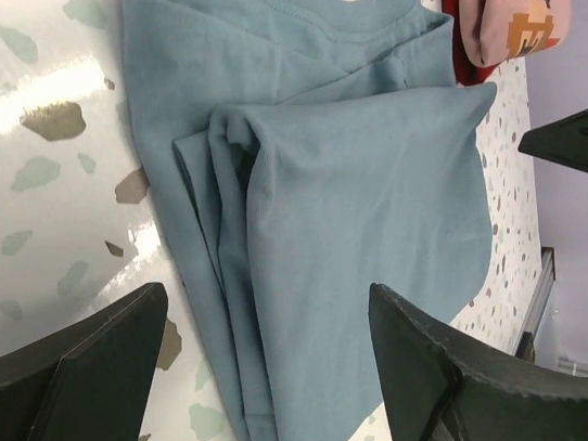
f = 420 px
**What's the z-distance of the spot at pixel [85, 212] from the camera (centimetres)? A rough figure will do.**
16 centimetres.

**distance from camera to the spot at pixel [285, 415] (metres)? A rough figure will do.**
0.20 metres.

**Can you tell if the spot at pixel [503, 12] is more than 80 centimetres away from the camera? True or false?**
False.

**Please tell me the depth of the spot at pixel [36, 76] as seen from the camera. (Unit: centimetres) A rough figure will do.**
14 centimetres.

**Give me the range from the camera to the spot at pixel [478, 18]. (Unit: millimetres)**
363 millimetres.

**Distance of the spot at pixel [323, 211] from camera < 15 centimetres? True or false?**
False.

